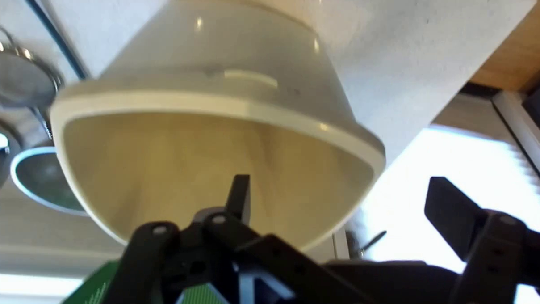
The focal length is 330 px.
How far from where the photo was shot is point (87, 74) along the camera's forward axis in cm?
45.6

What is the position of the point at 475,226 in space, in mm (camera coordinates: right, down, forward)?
(77, 28, 122)

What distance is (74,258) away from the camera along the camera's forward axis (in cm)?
65.0

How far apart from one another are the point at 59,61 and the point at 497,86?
187.6cm

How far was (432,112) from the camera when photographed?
48.5 cm

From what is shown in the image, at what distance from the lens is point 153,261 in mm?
93

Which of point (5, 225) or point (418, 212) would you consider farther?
point (418, 212)

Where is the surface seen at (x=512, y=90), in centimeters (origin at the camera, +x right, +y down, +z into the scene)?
(124.1, -31.4, 165.6)

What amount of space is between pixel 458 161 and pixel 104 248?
50.83 inches

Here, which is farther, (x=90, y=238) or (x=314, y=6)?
(x=90, y=238)

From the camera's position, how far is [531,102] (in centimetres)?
157.3

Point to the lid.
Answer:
(202, 299)

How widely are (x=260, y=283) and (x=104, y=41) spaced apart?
16.47 inches

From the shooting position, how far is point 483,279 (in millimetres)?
79

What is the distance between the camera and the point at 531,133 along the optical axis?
1518 mm

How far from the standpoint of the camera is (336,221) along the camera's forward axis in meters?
0.32

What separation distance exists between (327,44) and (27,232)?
0.67 metres

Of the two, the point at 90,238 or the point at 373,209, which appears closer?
the point at 90,238
